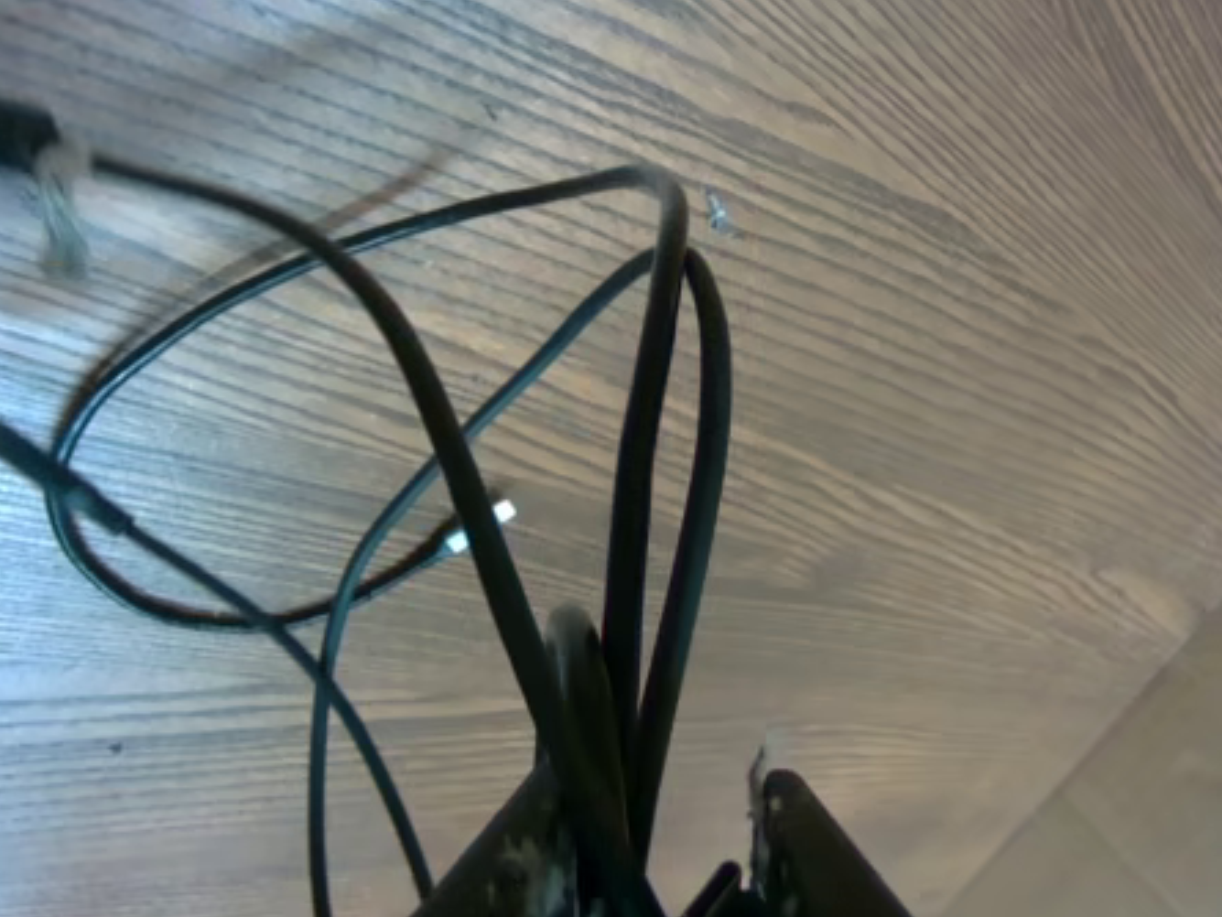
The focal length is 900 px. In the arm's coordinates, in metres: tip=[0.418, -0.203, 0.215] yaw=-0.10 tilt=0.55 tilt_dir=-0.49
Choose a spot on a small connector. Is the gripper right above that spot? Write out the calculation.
Small connector: pixel (4, 440)
Where the gripper would land: (286, 186)
Gap right in the image ≈ -0.091 m
Gap up in the image ≈ -0.058 m
Image right, in the arm's axes = (cos(yaw), sin(yaw)) = (cos(-0.10), sin(-0.10)) = (0.995, -0.100)
Image up, in the arm's axes = (-sin(yaw), cos(yaw)) = (0.100, 0.995)
Move = gap right × image right + gap up × image up = -0.091 × (0.995, -0.100) + (-0.058) × (0.100, 0.995) = (-0.096, -0.049) m
Target = tip + move = (0.418, -0.203) + (-0.096, -0.049) = (0.322, -0.252) m
Distance to move = √((-0.096)² + (-0.049)²) = 0.108 m
Lined up (within 0.02 m)? 0.108 ≥ 0.02, so no
